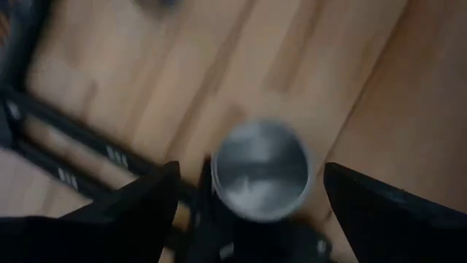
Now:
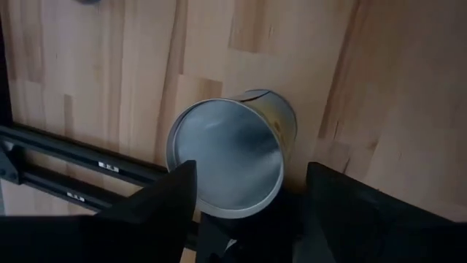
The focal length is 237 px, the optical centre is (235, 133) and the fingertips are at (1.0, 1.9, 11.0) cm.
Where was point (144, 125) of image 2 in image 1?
[165, 128]
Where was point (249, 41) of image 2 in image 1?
[281, 83]
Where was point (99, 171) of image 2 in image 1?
[101, 158]
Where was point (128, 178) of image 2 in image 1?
[127, 171]
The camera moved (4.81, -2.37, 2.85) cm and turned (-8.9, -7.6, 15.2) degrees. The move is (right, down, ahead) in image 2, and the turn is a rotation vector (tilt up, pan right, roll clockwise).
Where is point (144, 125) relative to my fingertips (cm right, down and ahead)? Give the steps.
Match in image 1: (165, 128)
Lens distortion: small
Corrected for the turn = (165, 128) rotated by (8.9, 7.6, -15.2) degrees = (194, 106)
Shift in x = 194 - 144 = 50 px
Pixels from centre = 194 - 235 = -41 px
Depth = (focal length * move right - pixels from centre * move ahead) / shift = (237 * 4.81 - (-41) * 2.85) / 50 = (1139.97 - (-116.85)) / 50 = 1256.82 / 50 = 25.1 cm
Right of the camera = (x - centre x) * depth / focal length = (144 - 235) * 25.1 / 237 = -9.6 cm
Down from the camera = (y - centre y) * depth / focal length = (125 - 133) * 25.1 / 237 = -0.8 cm
From the fingertips = (right, down, depth) - fingertips = (-9.6, -0.8, 25.1) - (1.0, 1.9, 11.0) = (-10.6, -2.7, 14.1) cm
Between the fingers? no
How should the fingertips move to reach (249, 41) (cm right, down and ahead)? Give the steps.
Match in image 1: (281, 83)
Lens distortion: small
Corrected for the turn = (281, 83) rotated by (8.9, 7.6, -15.2) degrees = (296, 25)
Shift in x = 296 - 249 = 47 px
Pixels from centre = 296 - 235 = 61 px
Depth = (focal length * move right - pixels from centre * move ahead) / shift = (237 * 4.81 - 61 * 2.85) / 47 = (1139.97 - 173.85) / 47 = 966.12 / 47 = 20.6 cm
Right of the camera = (x - centre x) * depth / focal length = (249 - 235) * 20.6 / 237 = 1.2 cm
Down from the camera = (y - centre y) * depth / focal length = (41 - 133) * 20.6 / 237 = -8.0 cm
From the fingertips = (right, down, depth) - fingertips = (1.2, -8.0, 20.6) - (1.0, 1.9, 11.0) = (0.2, -9.9, 9.6) cm
Between the fingers? no
